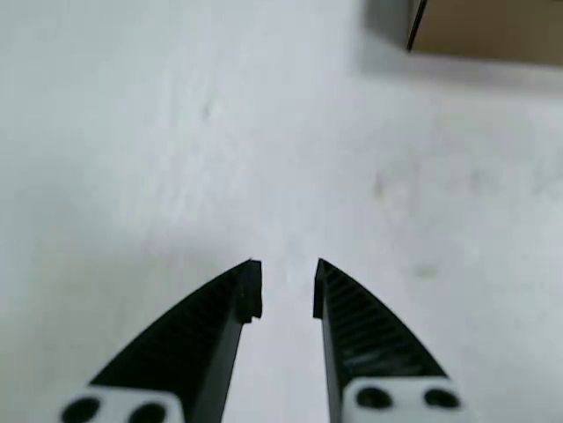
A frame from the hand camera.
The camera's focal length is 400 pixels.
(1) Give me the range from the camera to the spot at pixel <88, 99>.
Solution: 24.0 centimetres
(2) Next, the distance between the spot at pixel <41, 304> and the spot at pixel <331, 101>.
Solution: 18.6 centimetres
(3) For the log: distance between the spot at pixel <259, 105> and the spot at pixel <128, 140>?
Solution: 7.7 centimetres
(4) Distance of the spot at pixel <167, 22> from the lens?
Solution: 26.6 centimetres
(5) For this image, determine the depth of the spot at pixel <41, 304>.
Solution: 19.1 centimetres
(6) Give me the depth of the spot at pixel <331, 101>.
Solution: 23.5 centimetres
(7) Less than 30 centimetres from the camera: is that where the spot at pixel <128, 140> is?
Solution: Yes
